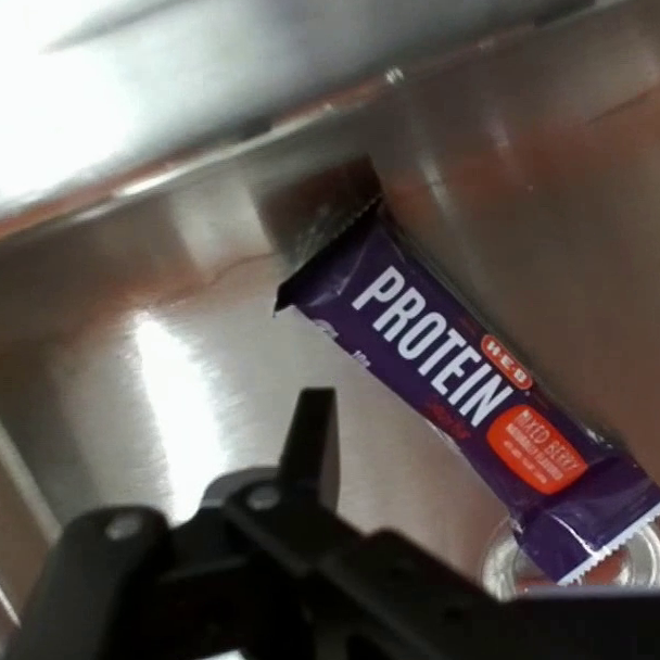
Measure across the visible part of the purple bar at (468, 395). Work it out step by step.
Real span: about 13.7 cm
Edges: (322, 249), (619, 545)
Span in the image = sqrt((619 - 322)^2 + (545 - 249)^2) = 419 px
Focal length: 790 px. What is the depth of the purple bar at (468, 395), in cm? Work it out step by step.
Depth = focal length * real span / span in the image = 790 * 13.7 / 419 = 25.8 cm
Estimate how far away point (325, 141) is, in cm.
24.3
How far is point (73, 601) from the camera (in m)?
0.093
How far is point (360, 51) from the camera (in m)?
0.132
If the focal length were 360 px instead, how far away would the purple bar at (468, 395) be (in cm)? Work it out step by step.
Depth = focal length * real span / span in the image = 360 * 13.7 / 419 = 11.8 cm
